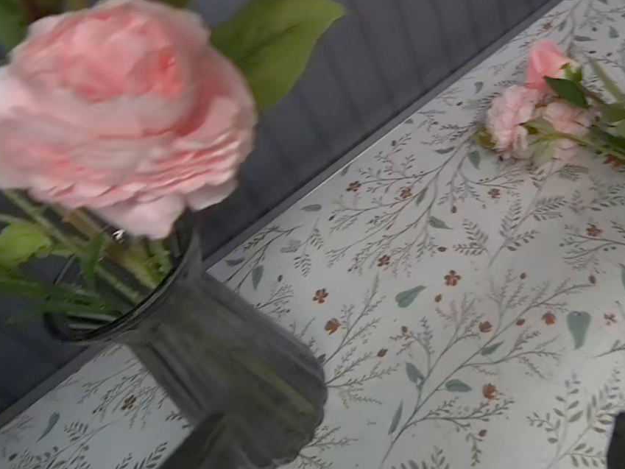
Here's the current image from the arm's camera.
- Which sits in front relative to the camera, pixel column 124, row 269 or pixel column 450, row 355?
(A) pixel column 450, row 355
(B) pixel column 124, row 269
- B
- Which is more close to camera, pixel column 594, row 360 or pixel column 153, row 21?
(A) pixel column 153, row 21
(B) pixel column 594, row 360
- A
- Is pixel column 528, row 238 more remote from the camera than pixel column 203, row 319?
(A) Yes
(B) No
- A
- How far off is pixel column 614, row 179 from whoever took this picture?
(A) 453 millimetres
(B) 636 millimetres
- A
